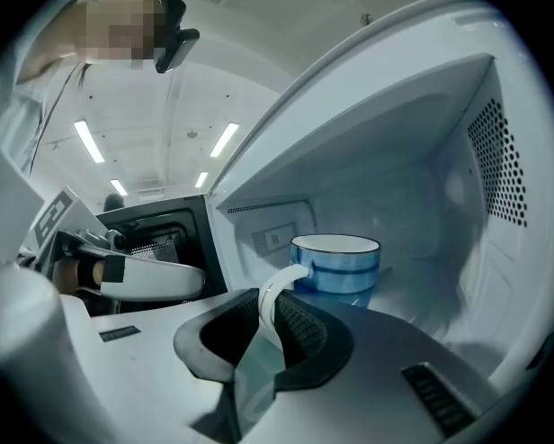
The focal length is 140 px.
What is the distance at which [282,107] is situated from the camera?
68 millimetres

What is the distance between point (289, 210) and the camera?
0.319m

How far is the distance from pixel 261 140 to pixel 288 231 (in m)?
0.254

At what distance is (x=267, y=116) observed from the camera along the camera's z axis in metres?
0.077

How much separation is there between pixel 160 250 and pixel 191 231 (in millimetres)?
58

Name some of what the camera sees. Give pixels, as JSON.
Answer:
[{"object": "white microwave", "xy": [407, 143]}, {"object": "blue-banded cup", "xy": [335, 263]}]

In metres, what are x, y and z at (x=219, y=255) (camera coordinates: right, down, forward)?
(-0.093, 0.055, 0.207)

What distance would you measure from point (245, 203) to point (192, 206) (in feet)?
0.293

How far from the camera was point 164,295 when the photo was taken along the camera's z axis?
7.0cm

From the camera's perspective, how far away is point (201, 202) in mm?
197

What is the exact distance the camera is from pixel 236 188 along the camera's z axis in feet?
0.436

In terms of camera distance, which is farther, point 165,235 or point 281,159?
point 165,235

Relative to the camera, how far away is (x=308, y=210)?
354 millimetres

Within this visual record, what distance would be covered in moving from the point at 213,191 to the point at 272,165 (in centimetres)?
12.8

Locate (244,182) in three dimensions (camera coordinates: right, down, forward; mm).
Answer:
(-30, -37, 120)

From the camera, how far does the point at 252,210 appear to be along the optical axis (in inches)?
9.66

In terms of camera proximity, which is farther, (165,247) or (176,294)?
(165,247)
